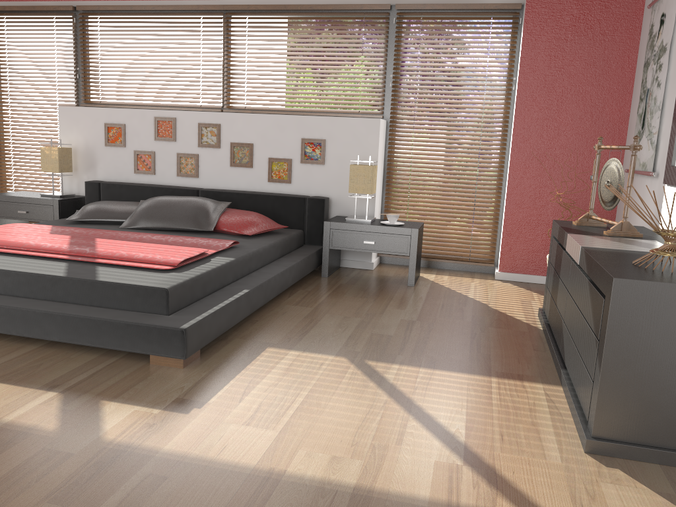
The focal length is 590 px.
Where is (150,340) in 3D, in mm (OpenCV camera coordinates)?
(-801, 372, 2507)

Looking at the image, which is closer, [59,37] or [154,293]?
[154,293]

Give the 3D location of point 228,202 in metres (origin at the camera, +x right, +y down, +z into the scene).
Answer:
(-0.84, -0.38, 4.46)

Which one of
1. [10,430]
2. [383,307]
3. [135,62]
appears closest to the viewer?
[10,430]

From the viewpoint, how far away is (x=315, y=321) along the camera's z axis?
3.29 m

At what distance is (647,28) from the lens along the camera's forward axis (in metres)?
3.96

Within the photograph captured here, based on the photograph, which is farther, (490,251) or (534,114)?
(490,251)

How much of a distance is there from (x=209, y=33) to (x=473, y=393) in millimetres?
4035

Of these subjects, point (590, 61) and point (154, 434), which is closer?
point (154, 434)

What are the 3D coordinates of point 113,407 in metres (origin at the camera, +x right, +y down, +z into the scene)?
(-0.82, 0.56, 2.14)

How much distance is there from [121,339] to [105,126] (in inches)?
124

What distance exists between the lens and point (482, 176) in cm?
477

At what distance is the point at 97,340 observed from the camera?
2.58 meters

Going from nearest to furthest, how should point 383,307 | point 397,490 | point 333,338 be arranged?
point 397,490, point 333,338, point 383,307

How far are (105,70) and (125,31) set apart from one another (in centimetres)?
41

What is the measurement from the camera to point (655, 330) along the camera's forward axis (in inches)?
74.1

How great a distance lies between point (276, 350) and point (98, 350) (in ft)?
2.67

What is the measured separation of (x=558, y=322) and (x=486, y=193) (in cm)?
198

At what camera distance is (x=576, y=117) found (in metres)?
4.31

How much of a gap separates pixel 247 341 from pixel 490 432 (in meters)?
1.30

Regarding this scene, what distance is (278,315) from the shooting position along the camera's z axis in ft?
11.1

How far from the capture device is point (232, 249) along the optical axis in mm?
3639

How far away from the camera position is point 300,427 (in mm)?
2059
